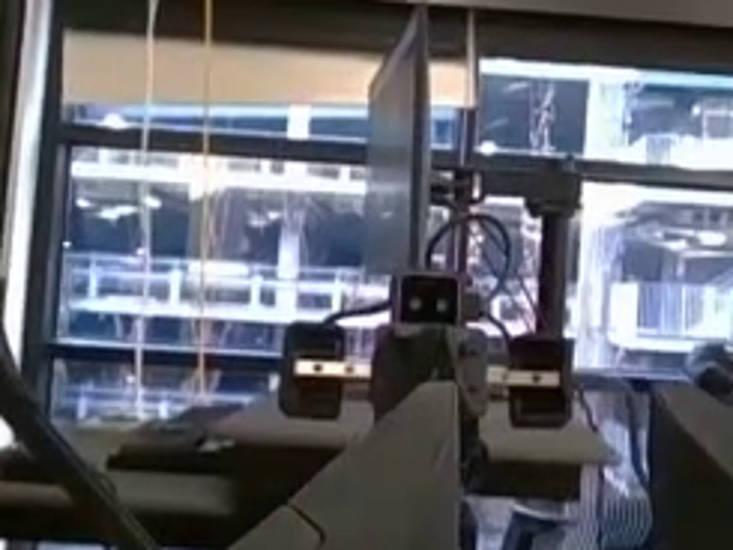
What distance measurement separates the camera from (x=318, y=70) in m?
3.89

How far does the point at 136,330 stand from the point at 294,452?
9.371 feet

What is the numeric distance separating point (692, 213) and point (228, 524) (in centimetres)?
316.1

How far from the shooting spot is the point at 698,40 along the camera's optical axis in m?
3.94

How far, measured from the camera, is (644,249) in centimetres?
389.2

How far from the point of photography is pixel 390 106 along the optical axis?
136.3cm

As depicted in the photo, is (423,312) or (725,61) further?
(725,61)

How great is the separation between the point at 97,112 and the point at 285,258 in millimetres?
940

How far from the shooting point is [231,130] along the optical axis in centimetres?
390.1

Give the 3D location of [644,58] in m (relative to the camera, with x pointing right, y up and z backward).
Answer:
(1.168, 0.909, -3.939)

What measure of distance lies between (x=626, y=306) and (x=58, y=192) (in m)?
2.30

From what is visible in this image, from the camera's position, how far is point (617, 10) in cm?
383.5

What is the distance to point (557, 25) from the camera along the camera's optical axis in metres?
3.97

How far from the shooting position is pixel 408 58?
1.26 meters

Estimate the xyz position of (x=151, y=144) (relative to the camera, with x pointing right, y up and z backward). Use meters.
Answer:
(-0.831, 0.513, -3.906)

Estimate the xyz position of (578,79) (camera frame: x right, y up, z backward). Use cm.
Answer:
(89.3, 82.0, -396.7)

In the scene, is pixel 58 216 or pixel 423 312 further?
pixel 58 216

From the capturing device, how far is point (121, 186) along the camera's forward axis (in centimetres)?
390.1

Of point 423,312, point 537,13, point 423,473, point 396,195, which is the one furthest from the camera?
point 537,13

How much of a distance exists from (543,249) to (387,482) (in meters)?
1.56

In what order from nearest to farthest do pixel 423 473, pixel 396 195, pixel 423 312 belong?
pixel 423 473 < pixel 423 312 < pixel 396 195

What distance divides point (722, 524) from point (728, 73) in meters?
4.20

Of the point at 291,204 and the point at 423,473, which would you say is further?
the point at 291,204
